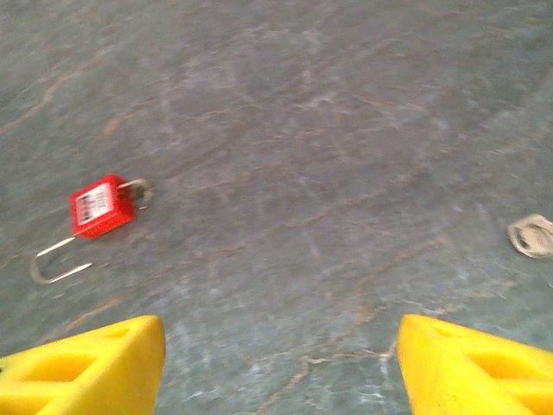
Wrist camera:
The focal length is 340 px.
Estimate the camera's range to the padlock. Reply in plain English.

The camera is separated from the padlock by 27.1 cm.

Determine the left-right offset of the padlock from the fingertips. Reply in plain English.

In the left-right direction, the padlock is displaced from the claw by 14.1 cm left.

